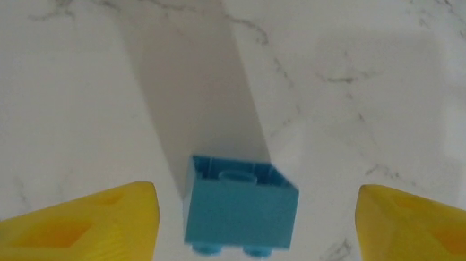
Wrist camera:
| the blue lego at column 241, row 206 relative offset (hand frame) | Left by 5 millimetres, then down by 5 millimetres, then forward by 3 millimetres. |
